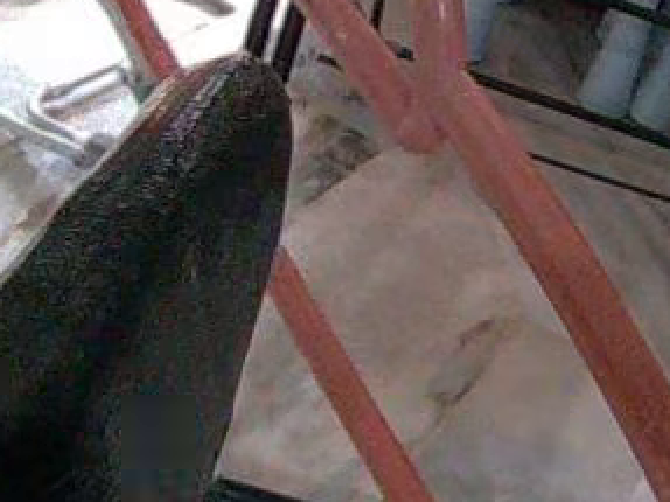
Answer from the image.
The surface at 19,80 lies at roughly one hundred twenty-five centimetres from the camera.
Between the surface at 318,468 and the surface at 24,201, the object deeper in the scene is the surface at 24,201.
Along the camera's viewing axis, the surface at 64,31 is one hundred thirty-four centimetres out.
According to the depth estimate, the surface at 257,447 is ninety-six centimetres from the camera.
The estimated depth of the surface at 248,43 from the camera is seventy-three centimetres.
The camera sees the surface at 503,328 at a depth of one hundred eleven centimetres.
